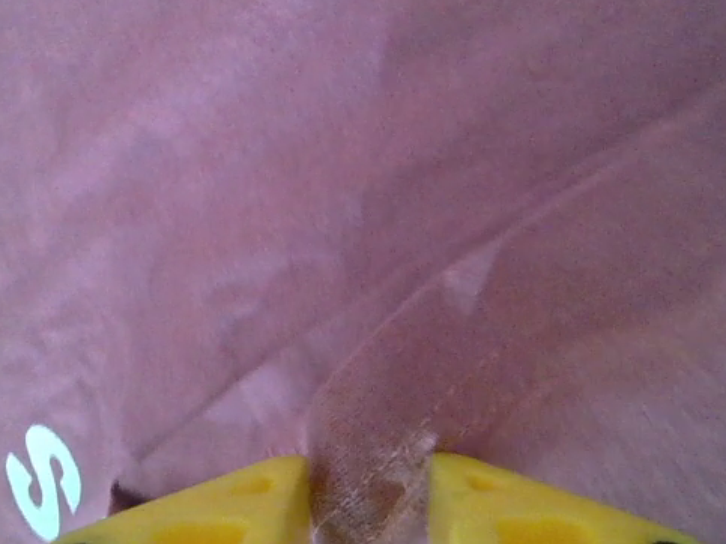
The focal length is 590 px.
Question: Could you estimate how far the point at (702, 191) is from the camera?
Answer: 3.1 inches

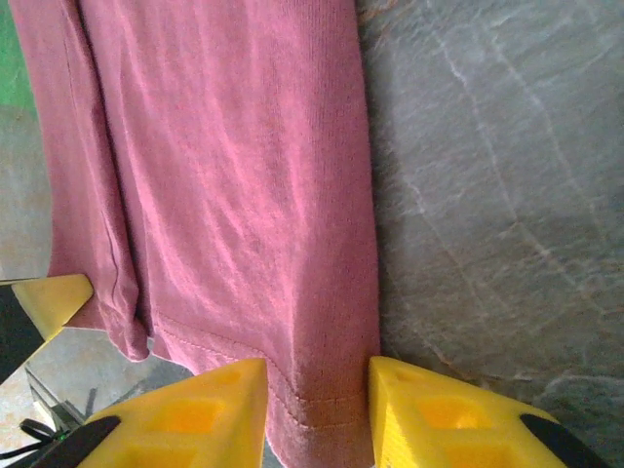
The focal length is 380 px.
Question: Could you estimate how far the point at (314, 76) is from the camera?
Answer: 3.2 inches

